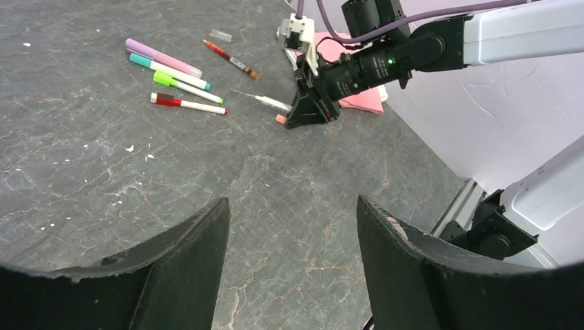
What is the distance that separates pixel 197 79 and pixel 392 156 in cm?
41.1

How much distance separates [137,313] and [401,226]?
0.261 feet

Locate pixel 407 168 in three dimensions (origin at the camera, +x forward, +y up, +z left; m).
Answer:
(0.626, -0.005, -0.233)

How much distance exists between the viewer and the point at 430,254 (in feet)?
0.251

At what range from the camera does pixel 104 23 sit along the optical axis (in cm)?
47.2

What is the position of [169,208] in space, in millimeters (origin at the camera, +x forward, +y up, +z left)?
(348, -50, 149)

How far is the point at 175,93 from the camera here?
455 millimetres

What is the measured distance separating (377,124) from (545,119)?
0.331 m

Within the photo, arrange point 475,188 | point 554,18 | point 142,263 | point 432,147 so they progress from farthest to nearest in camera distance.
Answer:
point 432,147 → point 475,188 → point 554,18 → point 142,263

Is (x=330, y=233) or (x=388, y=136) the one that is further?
(x=388, y=136)

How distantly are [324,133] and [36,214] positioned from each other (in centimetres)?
43.0

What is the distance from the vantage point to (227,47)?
0.586 metres

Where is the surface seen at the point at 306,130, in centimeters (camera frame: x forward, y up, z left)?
(54.7, 6.4, -1.8)

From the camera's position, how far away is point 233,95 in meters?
0.511

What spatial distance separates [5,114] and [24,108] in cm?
1.8

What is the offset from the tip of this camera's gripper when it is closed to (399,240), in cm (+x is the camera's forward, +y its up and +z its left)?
(-6.1, -0.4, -3.3)

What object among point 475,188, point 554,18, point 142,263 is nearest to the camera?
point 142,263

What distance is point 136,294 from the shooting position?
0.061m

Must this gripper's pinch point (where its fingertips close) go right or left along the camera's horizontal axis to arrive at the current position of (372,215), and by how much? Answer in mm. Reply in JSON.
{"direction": "right", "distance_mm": 31}

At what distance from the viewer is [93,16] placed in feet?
1.545

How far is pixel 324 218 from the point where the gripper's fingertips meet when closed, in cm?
30.4

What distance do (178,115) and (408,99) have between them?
0.569 metres

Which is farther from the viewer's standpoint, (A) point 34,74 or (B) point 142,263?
(A) point 34,74

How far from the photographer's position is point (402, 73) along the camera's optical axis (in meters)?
0.386

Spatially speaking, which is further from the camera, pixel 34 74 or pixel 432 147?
pixel 432 147

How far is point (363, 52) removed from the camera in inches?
15.96

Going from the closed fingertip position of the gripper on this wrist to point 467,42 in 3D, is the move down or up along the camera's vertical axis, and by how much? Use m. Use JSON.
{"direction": "up", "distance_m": 0.156}
